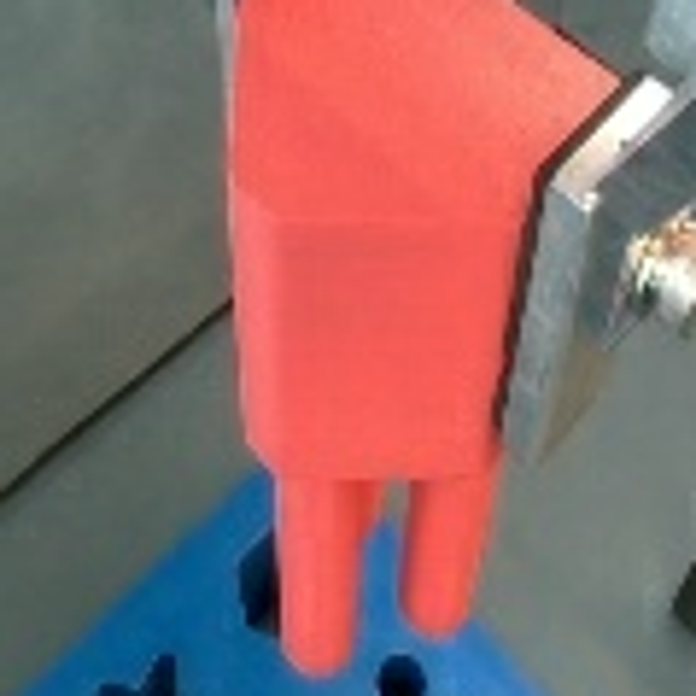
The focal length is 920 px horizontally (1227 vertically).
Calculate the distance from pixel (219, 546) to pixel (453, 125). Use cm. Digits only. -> 26.8
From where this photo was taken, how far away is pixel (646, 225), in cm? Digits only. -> 11.2
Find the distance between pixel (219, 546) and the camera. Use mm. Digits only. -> 372
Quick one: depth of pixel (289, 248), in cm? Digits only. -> 11.9
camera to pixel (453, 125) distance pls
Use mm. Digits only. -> 126
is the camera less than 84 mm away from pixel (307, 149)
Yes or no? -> No.
